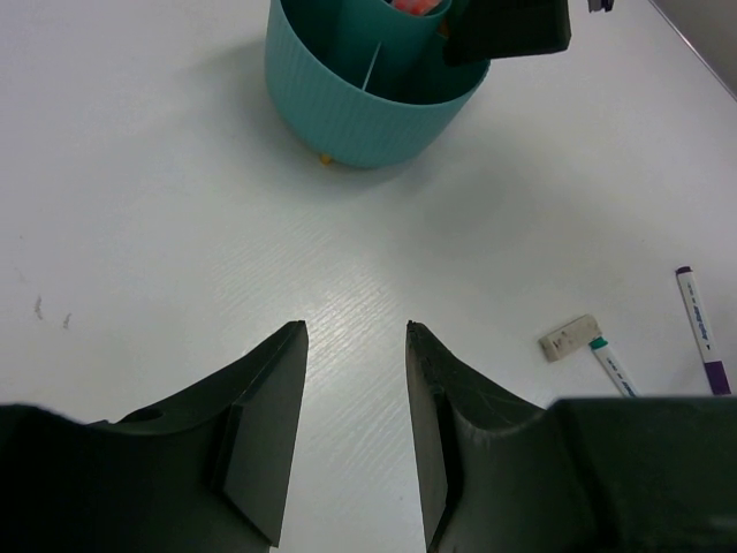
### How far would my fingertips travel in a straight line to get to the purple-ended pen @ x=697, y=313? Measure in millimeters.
418 millimetres

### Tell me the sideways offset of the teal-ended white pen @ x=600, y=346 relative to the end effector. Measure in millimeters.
right 196 millimetres

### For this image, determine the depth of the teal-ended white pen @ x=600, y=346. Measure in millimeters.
371 millimetres

